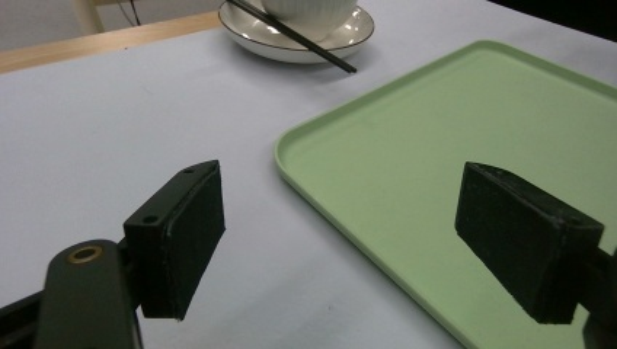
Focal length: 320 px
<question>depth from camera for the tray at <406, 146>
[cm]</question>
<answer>About 26.6 cm</answer>
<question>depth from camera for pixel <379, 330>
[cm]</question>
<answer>About 16.5 cm</answer>
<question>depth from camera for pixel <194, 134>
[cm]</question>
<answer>About 25.8 cm</answer>
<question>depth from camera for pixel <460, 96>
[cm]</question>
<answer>About 33.0 cm</answer>
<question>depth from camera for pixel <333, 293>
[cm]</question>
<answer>About 17.7 cm</answer>
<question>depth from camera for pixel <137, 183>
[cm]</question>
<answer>About 21.8 cm</answer>
